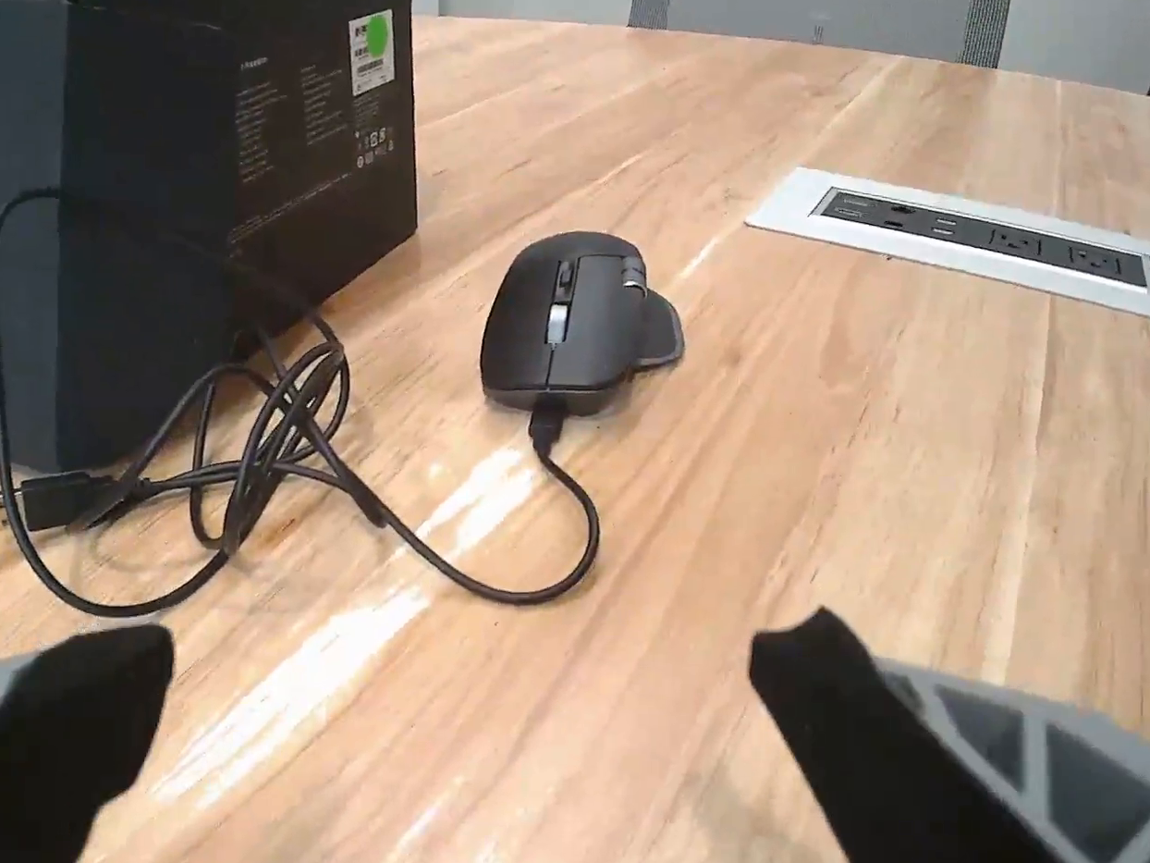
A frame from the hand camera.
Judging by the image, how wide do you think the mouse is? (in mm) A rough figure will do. 75
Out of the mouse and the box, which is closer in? box
